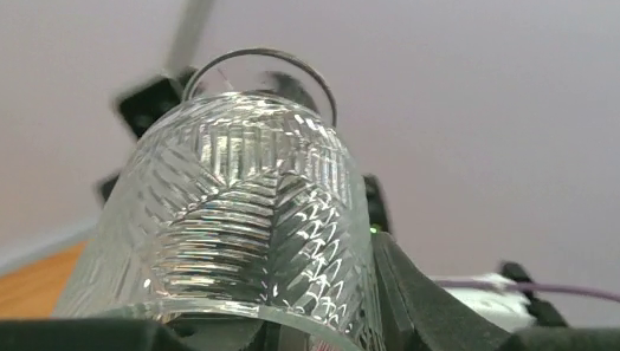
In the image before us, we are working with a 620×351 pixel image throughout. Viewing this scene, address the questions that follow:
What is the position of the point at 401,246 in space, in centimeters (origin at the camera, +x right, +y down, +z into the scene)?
(16.3, 12.5, 89.7)

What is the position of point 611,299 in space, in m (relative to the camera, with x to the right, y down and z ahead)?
(0.463, 0.191, 0.755)

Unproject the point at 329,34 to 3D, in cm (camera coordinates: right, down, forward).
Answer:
(3.4, -23.8, 86.2)

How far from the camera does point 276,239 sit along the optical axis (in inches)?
3.89

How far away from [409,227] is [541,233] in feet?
0.70

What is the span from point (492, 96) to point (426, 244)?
0.27m

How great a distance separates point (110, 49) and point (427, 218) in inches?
23.14

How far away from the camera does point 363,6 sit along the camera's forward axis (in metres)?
0.83

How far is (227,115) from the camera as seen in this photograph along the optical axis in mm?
124

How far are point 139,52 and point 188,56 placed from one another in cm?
10.2

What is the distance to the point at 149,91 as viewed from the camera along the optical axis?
33.9 centimetres

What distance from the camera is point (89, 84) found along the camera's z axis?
82.3 centimetres

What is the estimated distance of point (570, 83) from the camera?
0.74 metres

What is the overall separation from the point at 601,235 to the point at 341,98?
47.4cm

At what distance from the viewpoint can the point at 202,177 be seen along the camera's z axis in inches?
4.26

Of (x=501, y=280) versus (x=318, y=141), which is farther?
(x=501, y=280)

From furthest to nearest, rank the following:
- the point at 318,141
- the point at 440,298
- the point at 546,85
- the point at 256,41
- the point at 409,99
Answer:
the point at 256,41
the point at 409,99
the point at 546,85
the point at 318,141
the point at 440,298

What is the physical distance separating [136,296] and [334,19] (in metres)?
0.82

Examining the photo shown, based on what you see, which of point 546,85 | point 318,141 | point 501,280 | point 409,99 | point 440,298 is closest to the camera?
point 440,298

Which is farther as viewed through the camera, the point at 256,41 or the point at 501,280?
the point at 256,41

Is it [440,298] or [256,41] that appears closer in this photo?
[440,298]

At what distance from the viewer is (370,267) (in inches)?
4.22

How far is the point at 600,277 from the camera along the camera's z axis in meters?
0.78
